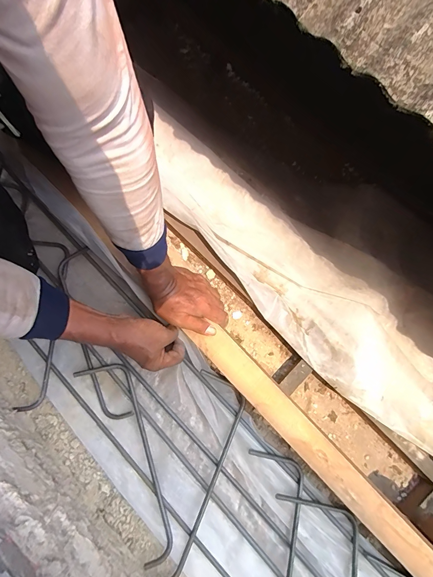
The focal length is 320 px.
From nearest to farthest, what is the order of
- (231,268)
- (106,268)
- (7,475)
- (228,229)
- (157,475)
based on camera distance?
(7,475) → (157,475) → (106,268) → (231,268) → (228,229)

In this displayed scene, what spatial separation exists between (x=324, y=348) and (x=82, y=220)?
614 mm

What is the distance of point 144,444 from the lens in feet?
1.857

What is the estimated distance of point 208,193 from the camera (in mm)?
928

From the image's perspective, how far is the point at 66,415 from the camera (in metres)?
0.566

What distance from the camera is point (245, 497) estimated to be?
1.827ft

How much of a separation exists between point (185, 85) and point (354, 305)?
2.878ft

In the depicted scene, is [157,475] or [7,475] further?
[157,475]

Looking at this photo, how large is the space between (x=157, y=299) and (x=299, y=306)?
46.4 centimetres

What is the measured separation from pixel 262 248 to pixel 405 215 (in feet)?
1.251

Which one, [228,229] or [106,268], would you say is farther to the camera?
[228,229]

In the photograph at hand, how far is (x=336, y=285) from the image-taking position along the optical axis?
810 millimetres

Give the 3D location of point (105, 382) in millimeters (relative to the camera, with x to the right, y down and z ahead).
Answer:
(-208, 177, 599)

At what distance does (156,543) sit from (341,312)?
61.1cm

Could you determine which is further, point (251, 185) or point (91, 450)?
point (251, 185)

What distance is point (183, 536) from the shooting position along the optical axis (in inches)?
20.75

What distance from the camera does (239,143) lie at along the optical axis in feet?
3.441

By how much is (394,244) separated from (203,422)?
0.655 m

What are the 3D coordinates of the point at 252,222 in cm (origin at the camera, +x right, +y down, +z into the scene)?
(10.0, -18.7, 89.9)

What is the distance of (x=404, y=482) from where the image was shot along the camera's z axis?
78.6cm

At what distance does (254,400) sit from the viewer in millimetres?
531

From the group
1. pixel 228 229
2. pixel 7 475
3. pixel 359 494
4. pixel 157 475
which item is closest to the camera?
pixel 7 475

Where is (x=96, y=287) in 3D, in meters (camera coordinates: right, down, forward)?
(-0.241, -0.002, 0.643)
